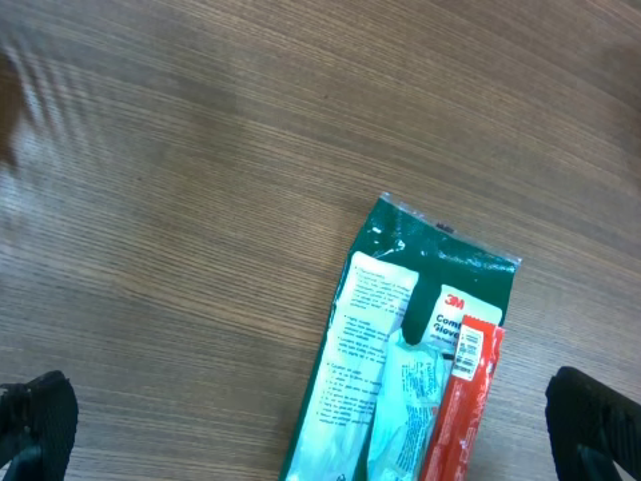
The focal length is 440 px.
From the point at (83, 262), how far is the point at (632, 169) in meters? Answer: It's about 0.456 m.
How far back from the lens is the point at (504, 116) in meters? Answer: Estimated at 0.357 m.
Quick one: depth of the point at (83, 262) in meters? Answer: Around 0.266 m.
What's the camera's distance to the point at (418, 99) in meters? Answer: Depth: 0.336 m.
